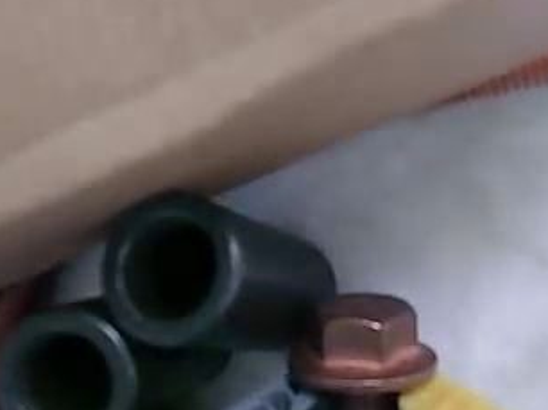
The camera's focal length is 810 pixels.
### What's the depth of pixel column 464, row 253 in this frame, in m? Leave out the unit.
0.123

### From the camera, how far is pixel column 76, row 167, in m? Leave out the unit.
0.086

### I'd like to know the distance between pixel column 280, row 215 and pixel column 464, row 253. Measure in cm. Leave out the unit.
2.9

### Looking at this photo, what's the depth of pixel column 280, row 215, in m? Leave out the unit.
0.127

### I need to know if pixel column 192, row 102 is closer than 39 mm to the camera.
no

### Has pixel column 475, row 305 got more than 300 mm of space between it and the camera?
no

